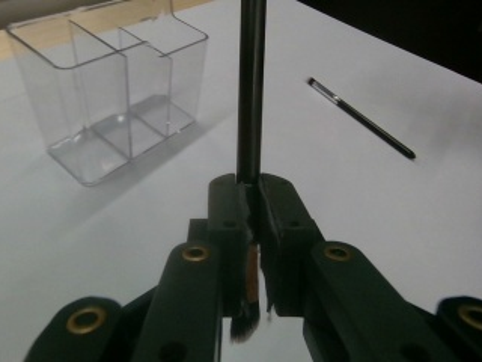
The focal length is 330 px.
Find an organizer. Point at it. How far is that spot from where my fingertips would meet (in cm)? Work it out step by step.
Where the fingertips would meet: pixel (245, 202), depth ~ 11.4 cm
Organizer: pixel (109, 56), depth ~ 19.0 cm
Forward = object depth - fingertip depth = 19.0 - 11.4 = 7.6 cm
Right of the fingertips ~ -7.3 cm
Down from the fingertips ~ -8.0 cm
Straight-line distance = sqrt(forward**2 + right**2 + down**2) = sqrt(7.6**2 + (-7.3)**2 + (-8.0)**2) = 13.2 cm
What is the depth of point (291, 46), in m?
0.46
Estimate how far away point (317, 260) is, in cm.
7.0
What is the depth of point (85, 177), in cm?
24.2
